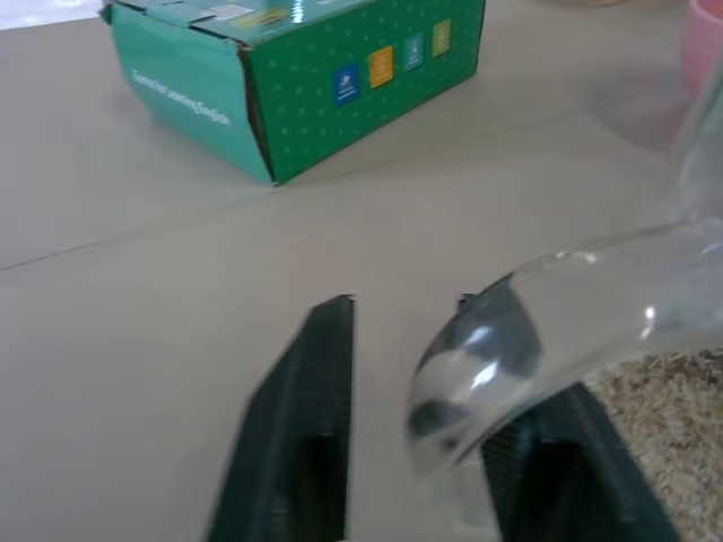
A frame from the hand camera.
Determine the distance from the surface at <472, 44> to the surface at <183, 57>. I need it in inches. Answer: 7.3 in
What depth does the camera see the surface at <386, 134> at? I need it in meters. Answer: 0.258 m
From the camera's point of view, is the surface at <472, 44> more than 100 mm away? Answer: yes
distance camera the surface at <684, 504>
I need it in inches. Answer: 4.5 in
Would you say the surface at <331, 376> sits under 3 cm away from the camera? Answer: no
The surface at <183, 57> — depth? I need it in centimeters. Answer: 20.6 cm
